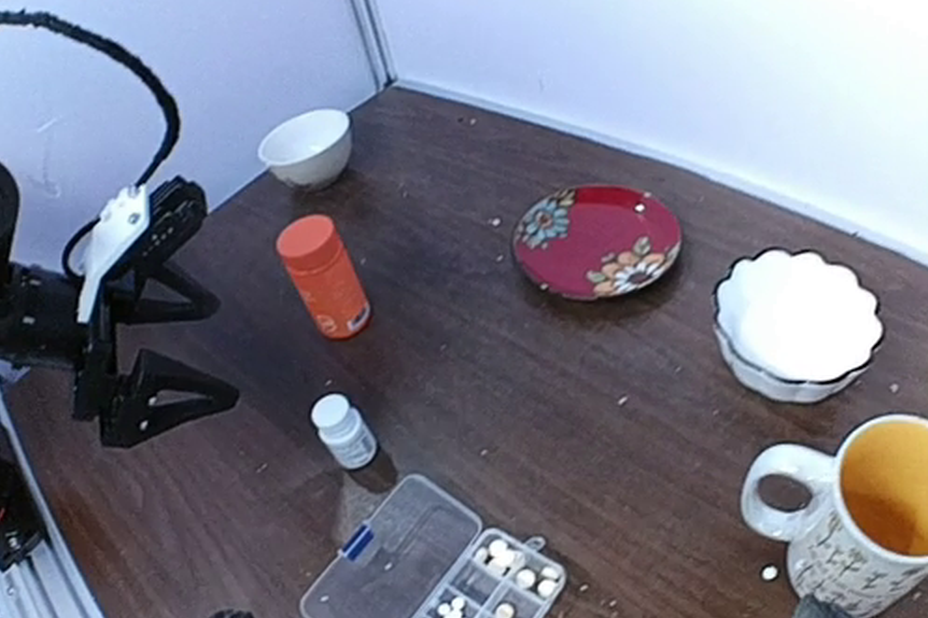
1. In a swap of the small white bottle @ 344,432 and the mug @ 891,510, is the small white bottle @ 344,432's trip across the image toward the left or right?
Right
2. Which side of the mug, right or left from the camera's view, can a gripper come in from sideways with no risk of bumping the small white bottle @ 344,432?
Right
3. Shooting from very close at one fixed distance, which of the small white bottle @ 344,432 or the red dish @ 592,243 would need more photos stitched together to cover all of it?
The red dish
4. If a slot were cut just big enough for the red dish @ 592,243 to pass through lying flat, could the small white bottle @ 344,432 also pass through it?
Yes
